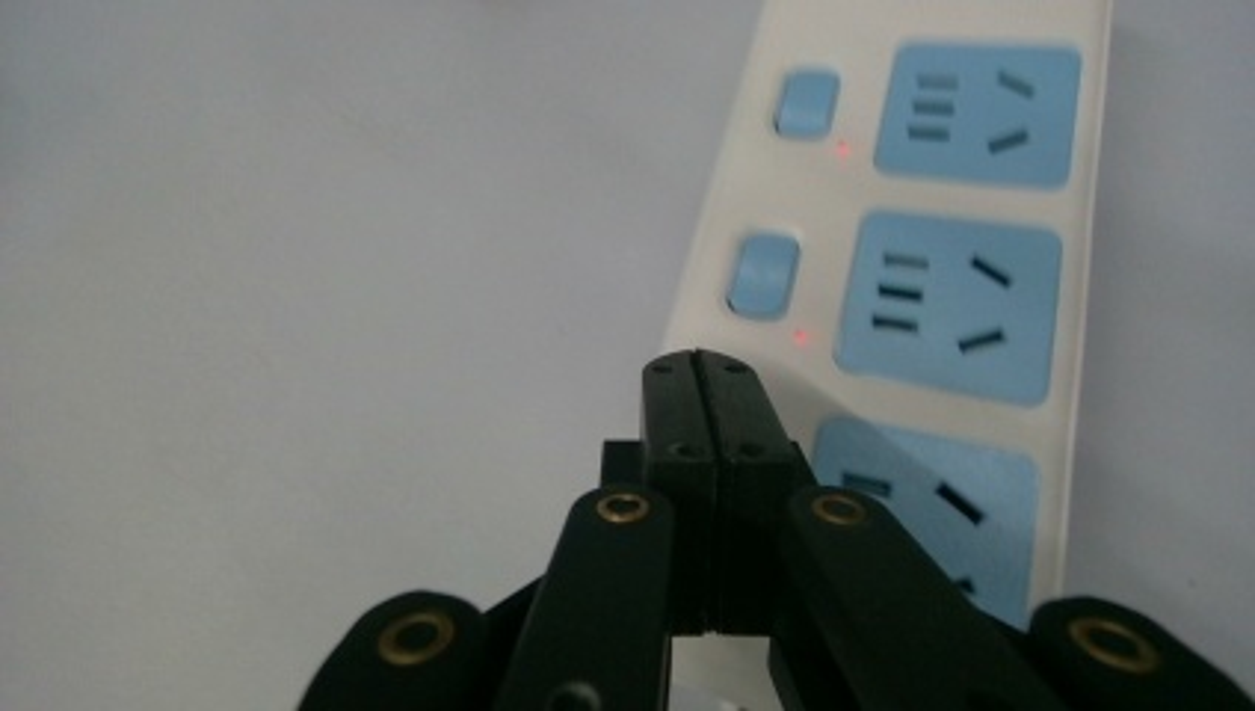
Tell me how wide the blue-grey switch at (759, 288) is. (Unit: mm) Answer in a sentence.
Measured across, the blue-grey switch at (759, 288) comes to 11 mm.

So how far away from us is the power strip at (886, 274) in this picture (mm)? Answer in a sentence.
The scene depth at the power strip at (886, 274) is 117 mm.

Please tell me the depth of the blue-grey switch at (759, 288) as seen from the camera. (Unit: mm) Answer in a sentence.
The distance from the camera to the blue-grey switch at (759, 288) comes out to 122 mm.

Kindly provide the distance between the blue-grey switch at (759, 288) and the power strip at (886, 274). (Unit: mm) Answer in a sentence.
The actual distance between the blue-grey switch at (759, 288) and the power strip at (886, 274) is close to 23 mm.

